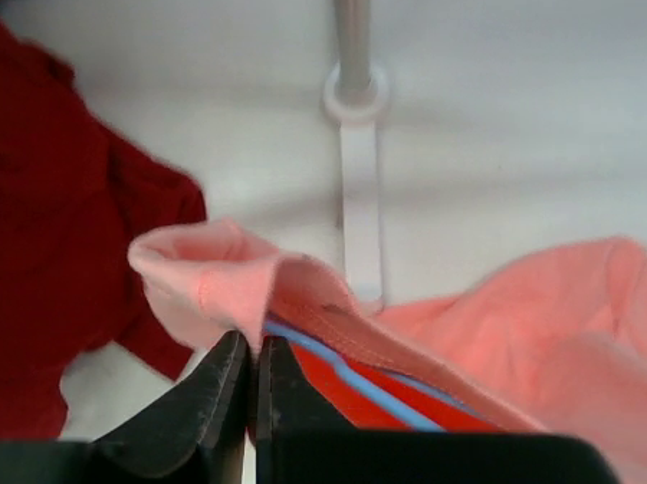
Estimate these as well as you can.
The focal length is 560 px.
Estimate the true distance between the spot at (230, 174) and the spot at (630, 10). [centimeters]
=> 37.5cm
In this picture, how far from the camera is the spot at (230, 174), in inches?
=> 19.7in
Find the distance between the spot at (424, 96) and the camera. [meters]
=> 0.511m
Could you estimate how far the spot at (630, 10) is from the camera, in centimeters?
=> 52.1cm
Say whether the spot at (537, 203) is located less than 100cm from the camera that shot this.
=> yes
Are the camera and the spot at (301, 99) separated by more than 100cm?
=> no
